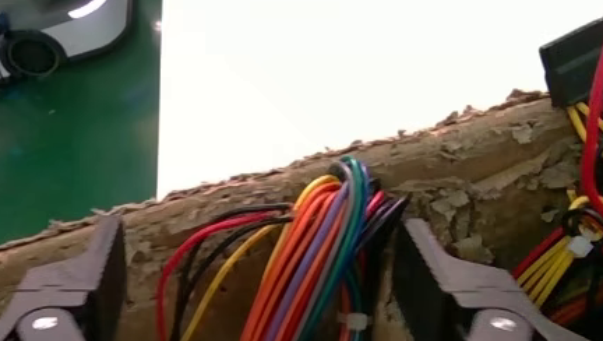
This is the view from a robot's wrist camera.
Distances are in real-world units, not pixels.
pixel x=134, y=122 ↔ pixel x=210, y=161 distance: 47.8 inches
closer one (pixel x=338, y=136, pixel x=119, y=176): Pixel x=338, y=136
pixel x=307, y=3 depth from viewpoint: 27.3 inches
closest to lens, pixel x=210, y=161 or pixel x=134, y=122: Pixel x=210, y=161
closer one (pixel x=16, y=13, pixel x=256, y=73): Pixel x=256, y=73
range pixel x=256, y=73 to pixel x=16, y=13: 55.3 inches
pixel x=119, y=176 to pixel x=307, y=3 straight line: 41.3 inches
